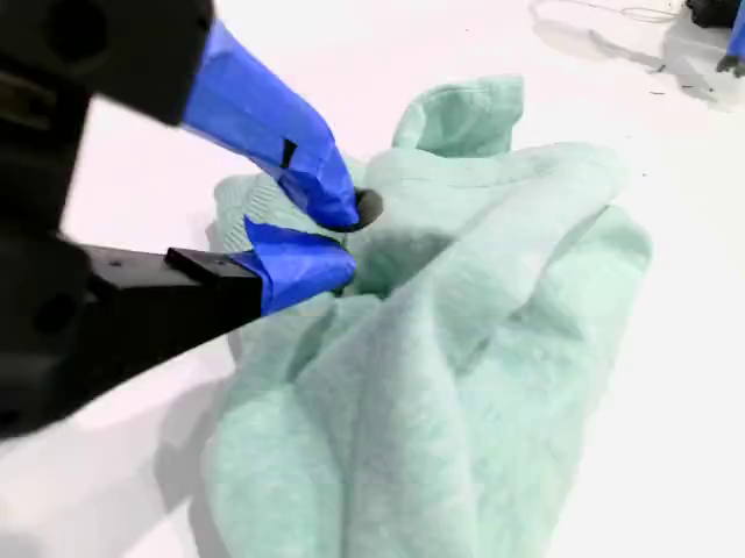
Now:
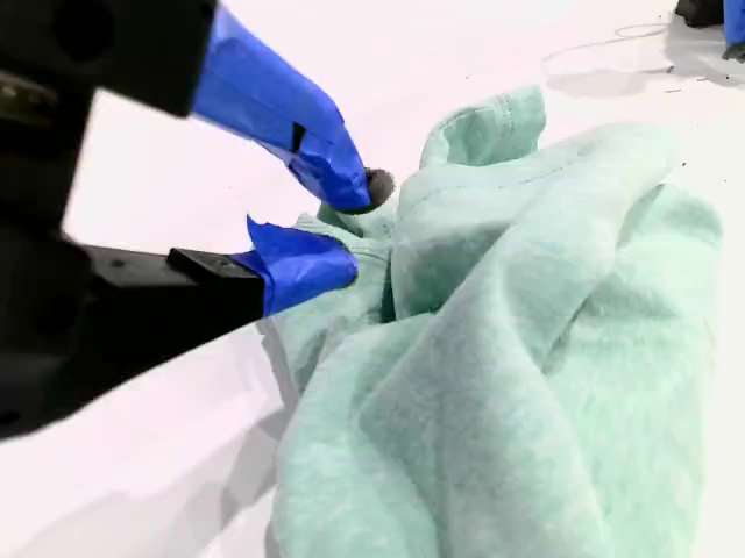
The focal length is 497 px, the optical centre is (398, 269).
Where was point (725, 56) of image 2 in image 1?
[719, 67]
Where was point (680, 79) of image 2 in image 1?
[668, 81]
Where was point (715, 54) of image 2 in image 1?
[710, 61]
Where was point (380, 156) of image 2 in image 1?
[360, 107]
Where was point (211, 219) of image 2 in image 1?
[172, 145]
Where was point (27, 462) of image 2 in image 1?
out of view
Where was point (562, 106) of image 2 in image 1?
[551, 88]
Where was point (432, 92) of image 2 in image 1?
[428, 41]
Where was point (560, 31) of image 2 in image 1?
out of view
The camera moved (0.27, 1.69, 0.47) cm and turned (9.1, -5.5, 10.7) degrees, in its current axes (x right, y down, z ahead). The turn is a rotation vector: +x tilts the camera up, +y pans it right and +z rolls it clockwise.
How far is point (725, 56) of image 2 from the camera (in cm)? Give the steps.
In image 1: (719, 67)
Lens distortion: too large to triangulate
Depth ≈ 29.0 cm
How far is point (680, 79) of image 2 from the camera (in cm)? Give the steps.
In image 1: (668, 81)
Lens distortion: too large to triangulate
Depth ≈ 27.7 cm
